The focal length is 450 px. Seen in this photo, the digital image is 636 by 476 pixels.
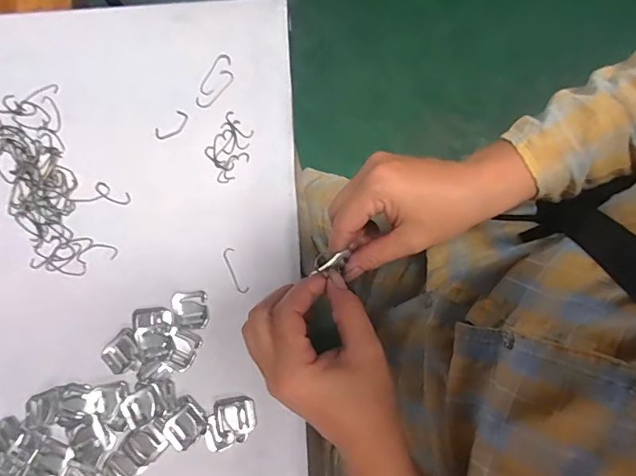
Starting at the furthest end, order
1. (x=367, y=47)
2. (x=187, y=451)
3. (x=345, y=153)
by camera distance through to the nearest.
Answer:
(x=367, y=47) → (x=345, y=153) → (x=187, y=451)

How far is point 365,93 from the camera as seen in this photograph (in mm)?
1252

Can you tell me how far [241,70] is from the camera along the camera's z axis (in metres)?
0.455

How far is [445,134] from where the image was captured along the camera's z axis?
1200 mm

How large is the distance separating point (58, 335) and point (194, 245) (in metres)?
0.147

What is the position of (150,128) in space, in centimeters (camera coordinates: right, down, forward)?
(-16.5, -10.8, 44.9)

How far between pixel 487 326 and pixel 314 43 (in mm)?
1178

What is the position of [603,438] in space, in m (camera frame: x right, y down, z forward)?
(0.131, 0.092, 0.207)

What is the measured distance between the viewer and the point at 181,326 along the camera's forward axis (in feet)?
1.357

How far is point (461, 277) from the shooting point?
37.4cm

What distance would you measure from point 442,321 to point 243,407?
191 millimetres

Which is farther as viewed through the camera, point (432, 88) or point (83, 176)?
point (432, 88)

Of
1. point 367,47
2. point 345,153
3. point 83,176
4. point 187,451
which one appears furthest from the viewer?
point 367,47

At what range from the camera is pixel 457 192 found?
0.958 feet

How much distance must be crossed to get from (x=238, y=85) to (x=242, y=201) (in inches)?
4.72

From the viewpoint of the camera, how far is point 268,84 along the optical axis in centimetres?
44.9

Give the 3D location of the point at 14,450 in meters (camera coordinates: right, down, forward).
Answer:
(-0.263, 0.185, 0.397)

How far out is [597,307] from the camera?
9.35 inches

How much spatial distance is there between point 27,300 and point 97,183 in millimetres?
125

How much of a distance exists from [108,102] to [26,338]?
237mm

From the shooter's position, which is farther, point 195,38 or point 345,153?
point 345,153

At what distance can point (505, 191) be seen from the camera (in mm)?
298

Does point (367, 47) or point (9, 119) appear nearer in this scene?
point (9, 119)
